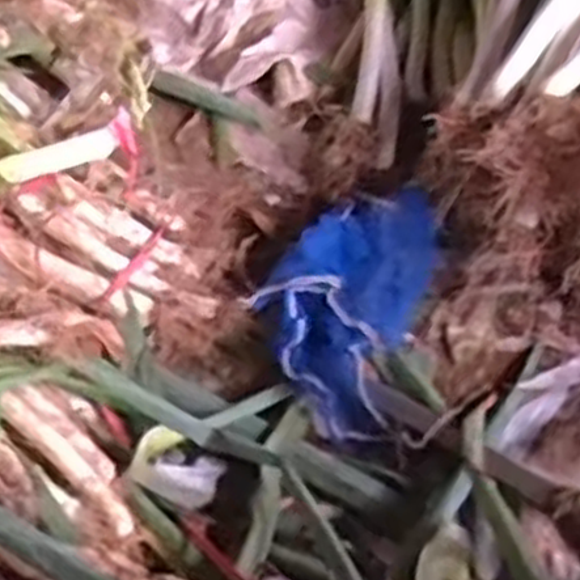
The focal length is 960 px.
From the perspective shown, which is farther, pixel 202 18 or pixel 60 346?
pixel 202 18

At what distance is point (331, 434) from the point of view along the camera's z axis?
0.875m

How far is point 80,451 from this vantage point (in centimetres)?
77.9

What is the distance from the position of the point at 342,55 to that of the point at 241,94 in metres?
0.137

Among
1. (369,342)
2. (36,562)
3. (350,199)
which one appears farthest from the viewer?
(350,199)

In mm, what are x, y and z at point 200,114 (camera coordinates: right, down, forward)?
(-109, -215, 1170)

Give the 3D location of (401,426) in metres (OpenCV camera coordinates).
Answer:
(0.099, 0.121, 0.875)

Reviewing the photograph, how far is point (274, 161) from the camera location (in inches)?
44.36

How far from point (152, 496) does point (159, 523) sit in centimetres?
3.1

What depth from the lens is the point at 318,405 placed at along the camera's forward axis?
87.6 cm

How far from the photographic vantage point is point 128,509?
0.766m

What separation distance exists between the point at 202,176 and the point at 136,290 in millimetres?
238

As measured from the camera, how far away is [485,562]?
0.782 meters

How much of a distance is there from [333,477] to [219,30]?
0.676 m

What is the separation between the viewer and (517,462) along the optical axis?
85.2cm

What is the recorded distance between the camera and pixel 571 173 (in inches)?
35.48

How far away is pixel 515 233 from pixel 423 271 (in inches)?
3.97

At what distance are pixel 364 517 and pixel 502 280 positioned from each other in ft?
0.977

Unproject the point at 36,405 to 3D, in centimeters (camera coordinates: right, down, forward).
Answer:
(-20.8, 9.4, 78.8)

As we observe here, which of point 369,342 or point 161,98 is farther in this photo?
point 161,98

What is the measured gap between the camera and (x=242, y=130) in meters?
1.161

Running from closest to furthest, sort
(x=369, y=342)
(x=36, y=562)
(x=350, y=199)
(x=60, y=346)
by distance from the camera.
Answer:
(x=36, y=562) → (x=60, y=346) → (x=369, y=342) → (x=350, y=199)

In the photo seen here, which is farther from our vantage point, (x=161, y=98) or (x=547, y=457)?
(x=161, y=98)
